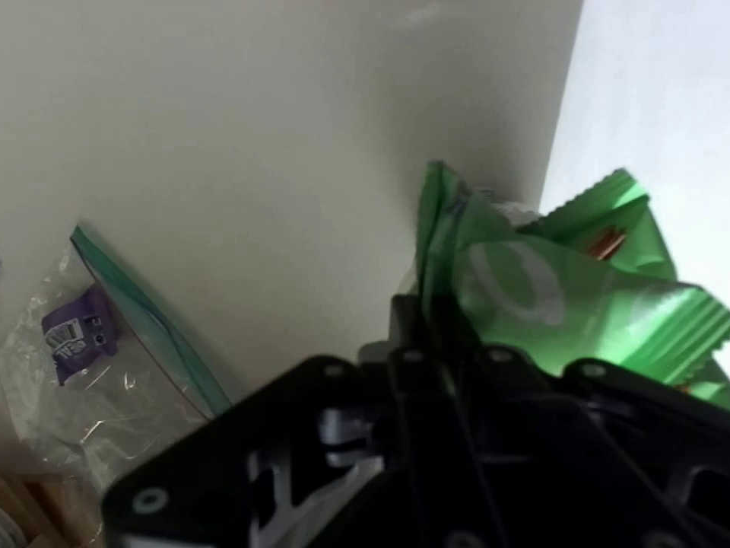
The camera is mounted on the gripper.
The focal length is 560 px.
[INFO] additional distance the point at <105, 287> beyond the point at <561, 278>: 0.190 m.
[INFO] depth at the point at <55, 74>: 0.323 m.
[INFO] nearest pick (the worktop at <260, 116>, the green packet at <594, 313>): The green packet.
